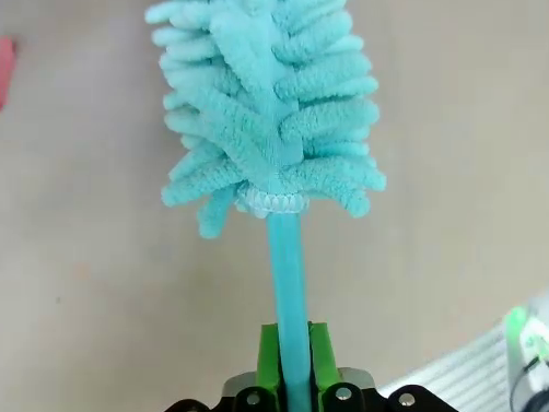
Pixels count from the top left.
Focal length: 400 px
Query: closer one? the point at <456, 37> / the point at <295, 304>
Result: The point at <295, 304> sits closer.
Query: closer one? the point at <137, 11> / the teal duster at <266, 108>
Result: The teal duster at <266, 108> sits closer.
Query: closer one? the point at <506, 250> / the point at <70, 319>
Result: The point at <70, 319> sits closer.
Query: How far does the camera sit from the point at <434, 9>?
Result: 26.0 cm, roughly.
Query: Compute the depth of the point at <22, 256> in camera coordinates.
Result: I'd say 23.5 cm.
Query: How far apart, point to point, are the point at <70, 319> and the point at <434, 9>?
Result: Estimated: 35.3 cm.
